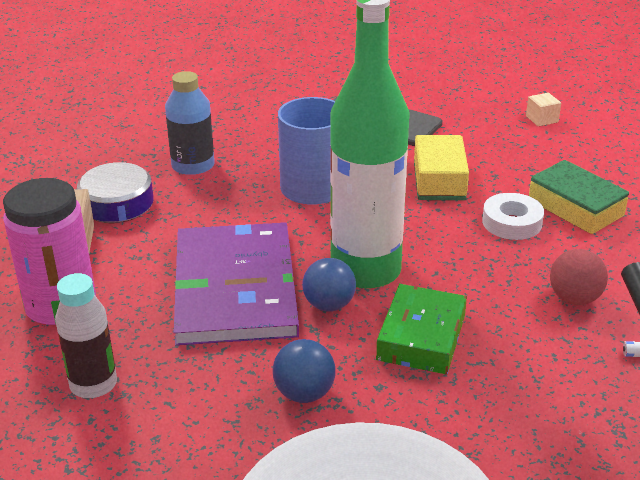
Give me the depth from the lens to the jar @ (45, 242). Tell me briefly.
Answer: The depth is 92.1 centimetres.
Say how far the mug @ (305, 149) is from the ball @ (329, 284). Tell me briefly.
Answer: My estimate is 21.3 centimetres.
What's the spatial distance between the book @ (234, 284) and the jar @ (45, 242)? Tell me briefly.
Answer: 19.6 centimetres
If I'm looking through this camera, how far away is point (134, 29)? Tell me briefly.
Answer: 157.6 centimetres.
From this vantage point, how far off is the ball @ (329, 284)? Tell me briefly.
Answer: About 96.6 centimetres from the camera.
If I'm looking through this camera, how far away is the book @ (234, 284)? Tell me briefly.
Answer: The book @ (234, 284) sits about 101.1 centimetres away.
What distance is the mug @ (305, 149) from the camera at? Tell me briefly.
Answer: About 111.8 centimetres from the camera.
